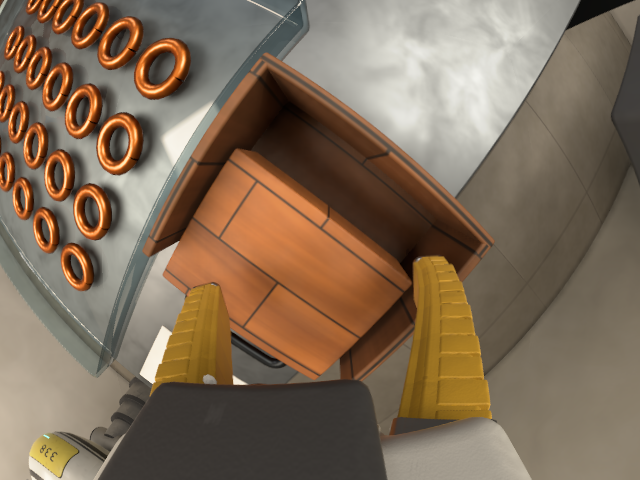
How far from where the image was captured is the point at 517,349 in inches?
44.57

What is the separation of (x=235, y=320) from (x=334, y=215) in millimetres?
111

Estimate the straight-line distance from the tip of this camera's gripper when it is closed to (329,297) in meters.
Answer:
0.031

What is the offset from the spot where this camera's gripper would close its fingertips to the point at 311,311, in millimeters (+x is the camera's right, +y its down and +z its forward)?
(-5, 21, 32)

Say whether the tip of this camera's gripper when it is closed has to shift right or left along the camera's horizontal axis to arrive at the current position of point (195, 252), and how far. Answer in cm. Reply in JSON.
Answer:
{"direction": "left", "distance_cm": 9.0}

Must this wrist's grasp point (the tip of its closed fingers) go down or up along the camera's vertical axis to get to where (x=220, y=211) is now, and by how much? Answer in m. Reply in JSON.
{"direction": "up", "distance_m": 0.051}

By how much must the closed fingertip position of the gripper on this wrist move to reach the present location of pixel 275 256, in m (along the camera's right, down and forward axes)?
(-0.029, -0.020, 0.022)

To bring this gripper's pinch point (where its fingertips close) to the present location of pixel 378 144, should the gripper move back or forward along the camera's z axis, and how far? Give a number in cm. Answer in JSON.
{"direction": "back", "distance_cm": 2.5}

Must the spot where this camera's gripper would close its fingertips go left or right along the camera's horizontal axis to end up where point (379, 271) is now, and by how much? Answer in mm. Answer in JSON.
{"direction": "right", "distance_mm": 42}

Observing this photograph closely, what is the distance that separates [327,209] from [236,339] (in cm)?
13.7

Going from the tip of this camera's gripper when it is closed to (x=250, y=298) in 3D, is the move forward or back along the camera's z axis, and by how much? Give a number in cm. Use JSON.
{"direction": "forward", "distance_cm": 3.1}

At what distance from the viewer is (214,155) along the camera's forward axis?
159 mm

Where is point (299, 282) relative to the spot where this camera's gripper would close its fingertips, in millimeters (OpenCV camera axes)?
(-13, -2, 26)

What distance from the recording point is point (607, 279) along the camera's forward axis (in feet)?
2.676

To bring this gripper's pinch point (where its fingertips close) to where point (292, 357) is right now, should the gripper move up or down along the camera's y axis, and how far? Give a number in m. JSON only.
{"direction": "down", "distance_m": 0.064}

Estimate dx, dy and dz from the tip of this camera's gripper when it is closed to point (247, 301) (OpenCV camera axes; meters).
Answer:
(-0.053, 0.014, 0.032)

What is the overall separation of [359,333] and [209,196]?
0.148m

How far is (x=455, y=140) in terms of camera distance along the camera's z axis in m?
0.221

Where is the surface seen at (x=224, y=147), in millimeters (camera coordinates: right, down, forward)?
(-62, -60, 165)

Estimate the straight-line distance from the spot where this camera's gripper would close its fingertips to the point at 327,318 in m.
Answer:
0.043
